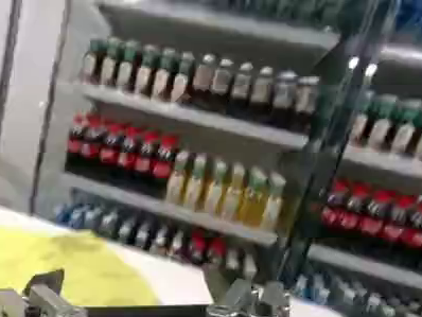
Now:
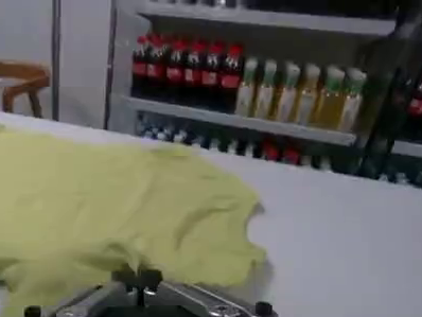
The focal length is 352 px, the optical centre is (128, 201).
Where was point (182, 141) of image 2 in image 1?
[112, 222]
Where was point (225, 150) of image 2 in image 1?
[153, 236]
